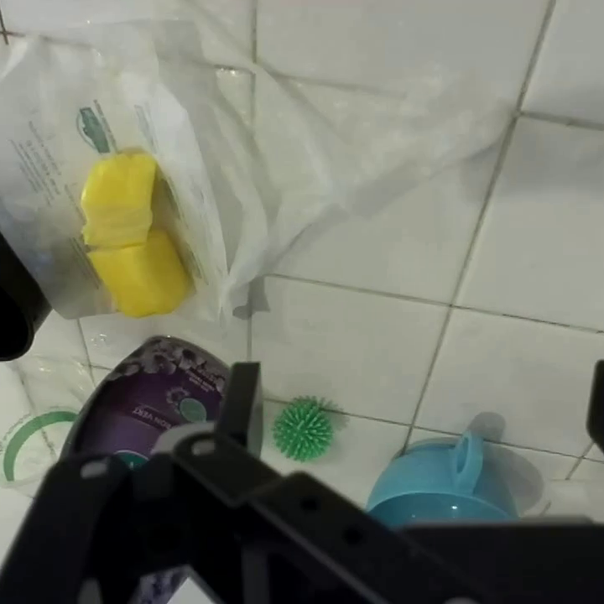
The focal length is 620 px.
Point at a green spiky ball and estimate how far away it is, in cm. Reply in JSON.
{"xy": [303, 428], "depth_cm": 38.4}
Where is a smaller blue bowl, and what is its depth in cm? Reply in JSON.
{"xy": [442, 483], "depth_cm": 36.8}
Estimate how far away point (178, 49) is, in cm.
25.8
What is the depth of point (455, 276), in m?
0.314
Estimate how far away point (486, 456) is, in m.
0.409
